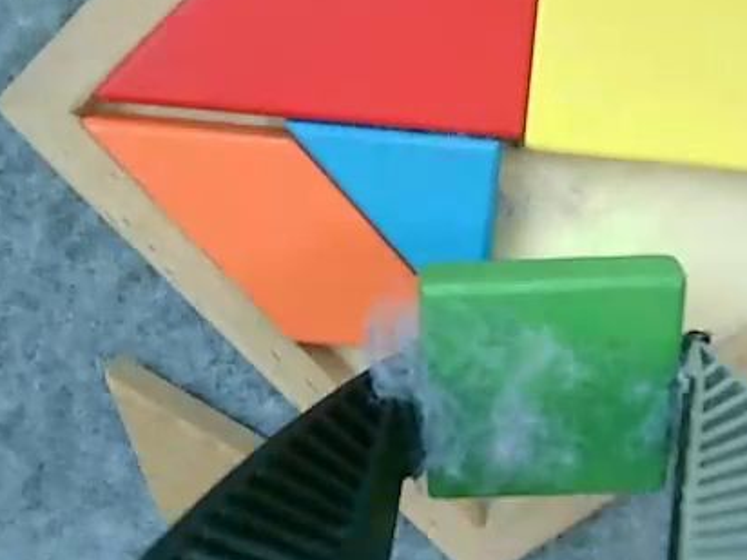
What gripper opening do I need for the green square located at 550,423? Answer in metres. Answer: 0.035m
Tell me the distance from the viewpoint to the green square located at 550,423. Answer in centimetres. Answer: 11.8cm
